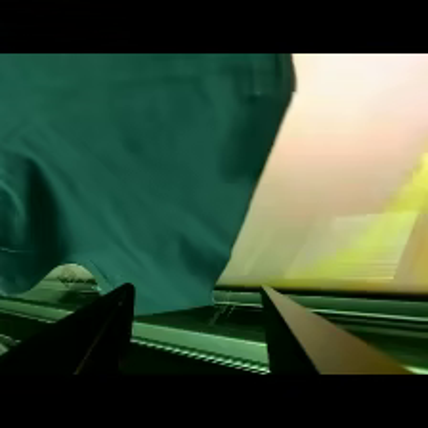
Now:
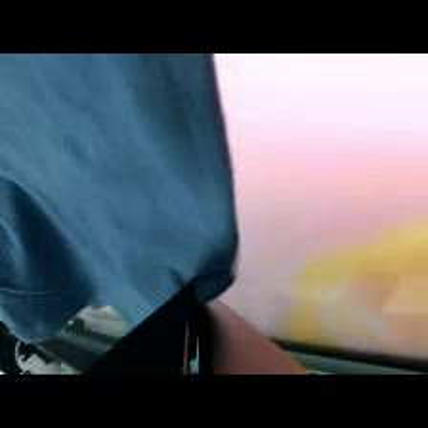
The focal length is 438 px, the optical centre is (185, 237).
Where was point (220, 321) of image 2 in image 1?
on the gripper
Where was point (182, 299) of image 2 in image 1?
on the gripper
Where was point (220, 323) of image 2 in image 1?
on the gripper
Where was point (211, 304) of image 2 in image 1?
on the gripper
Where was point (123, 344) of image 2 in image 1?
on the gripper
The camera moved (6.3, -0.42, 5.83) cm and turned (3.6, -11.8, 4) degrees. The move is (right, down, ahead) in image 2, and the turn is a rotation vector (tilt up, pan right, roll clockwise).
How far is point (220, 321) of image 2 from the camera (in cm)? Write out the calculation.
In image 1: it moves with the camera, so can't triangulate
Depth by eye: about 12.9 cm
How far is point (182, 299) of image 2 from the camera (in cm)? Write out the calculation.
In image 1: it moves with the camera, so can't triangulate
Depth by eye: about 14.8 cm
